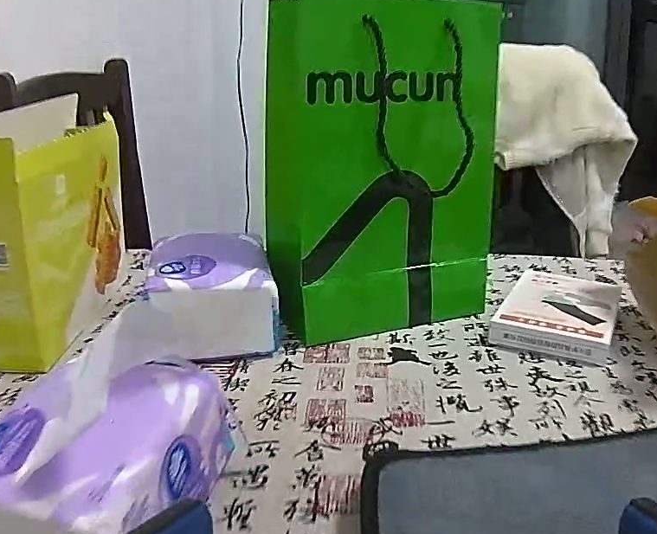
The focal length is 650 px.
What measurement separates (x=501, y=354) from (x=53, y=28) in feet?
2.92

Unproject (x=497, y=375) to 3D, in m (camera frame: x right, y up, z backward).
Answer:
(0.121, -0.077, -0.451)

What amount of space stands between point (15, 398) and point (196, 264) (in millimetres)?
172

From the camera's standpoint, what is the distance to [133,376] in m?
0.31

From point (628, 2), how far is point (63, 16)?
1677 mm

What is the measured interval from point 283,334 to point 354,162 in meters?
0.15

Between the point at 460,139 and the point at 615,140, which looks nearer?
the point at 460,139

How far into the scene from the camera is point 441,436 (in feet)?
1.25

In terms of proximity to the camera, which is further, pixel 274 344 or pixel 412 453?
pixel 274 344

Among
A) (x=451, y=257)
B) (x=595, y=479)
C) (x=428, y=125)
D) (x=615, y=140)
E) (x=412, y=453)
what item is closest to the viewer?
(x=595, y=479)

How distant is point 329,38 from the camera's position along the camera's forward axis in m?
0.44

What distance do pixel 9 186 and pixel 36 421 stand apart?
21.7 cm

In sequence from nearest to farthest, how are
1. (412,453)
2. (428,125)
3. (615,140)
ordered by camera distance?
(412,453) < (428,125) < (615,140)

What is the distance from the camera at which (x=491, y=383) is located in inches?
17.30

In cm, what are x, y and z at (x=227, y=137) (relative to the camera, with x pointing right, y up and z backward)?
(-28.7, 36.5, -177.6)

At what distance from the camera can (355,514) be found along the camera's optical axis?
31.6 cm

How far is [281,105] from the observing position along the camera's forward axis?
1.568 ft

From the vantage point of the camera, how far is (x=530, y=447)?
0.35 meters

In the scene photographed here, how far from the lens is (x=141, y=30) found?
130.6 cm

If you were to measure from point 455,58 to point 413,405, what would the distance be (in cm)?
26.3

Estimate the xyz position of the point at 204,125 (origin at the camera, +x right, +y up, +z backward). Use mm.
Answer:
(-340, 385, -1713)

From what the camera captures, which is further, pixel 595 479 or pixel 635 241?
pixel 635 241

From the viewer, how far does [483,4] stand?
0.47 m
